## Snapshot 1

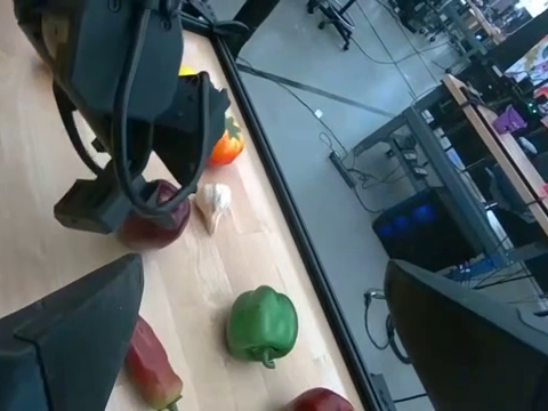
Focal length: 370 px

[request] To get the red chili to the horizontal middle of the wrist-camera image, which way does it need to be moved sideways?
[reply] Right.
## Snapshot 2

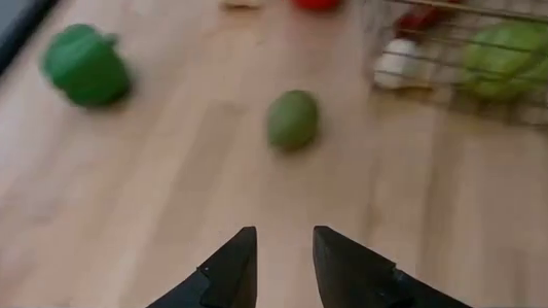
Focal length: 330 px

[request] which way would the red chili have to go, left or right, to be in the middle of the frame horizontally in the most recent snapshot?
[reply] Left.
